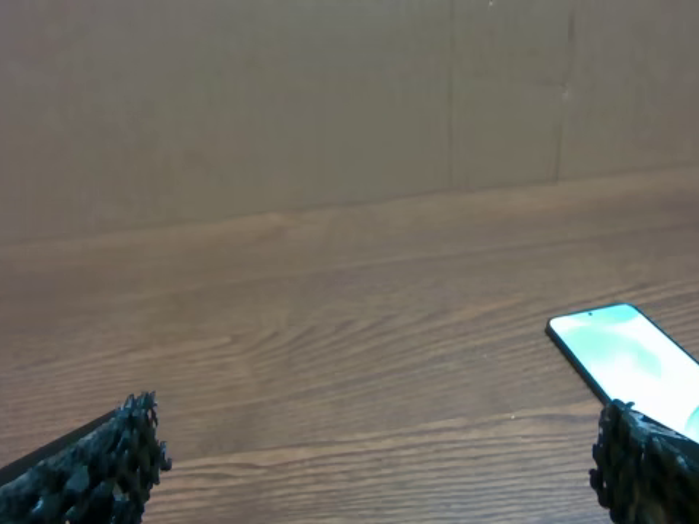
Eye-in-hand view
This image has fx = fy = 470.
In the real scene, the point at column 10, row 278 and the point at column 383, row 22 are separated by 49.9 cm, point to point.
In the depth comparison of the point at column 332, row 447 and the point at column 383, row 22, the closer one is the point at column 332, row 447.
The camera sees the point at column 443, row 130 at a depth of 58.0 cm.
